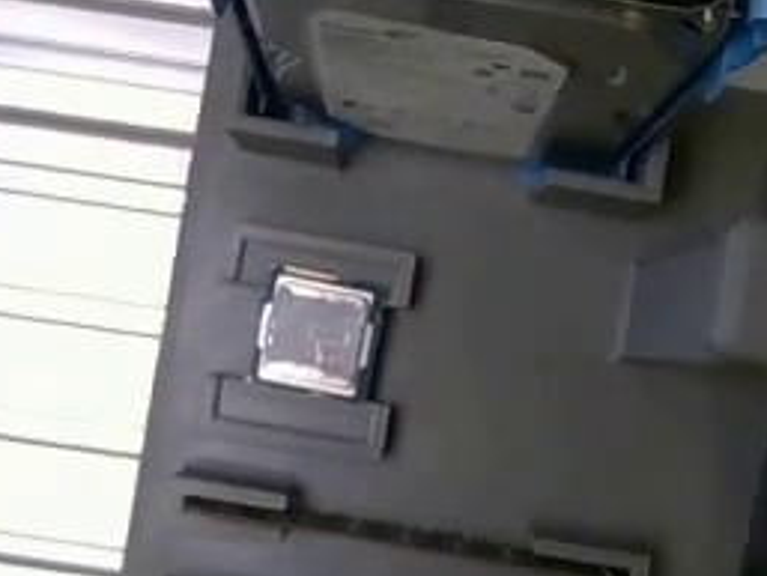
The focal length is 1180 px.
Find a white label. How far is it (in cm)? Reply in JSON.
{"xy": [395, 82], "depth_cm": 29.2}
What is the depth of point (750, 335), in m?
0.235
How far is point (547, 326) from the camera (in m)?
0.369
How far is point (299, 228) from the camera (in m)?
0.366
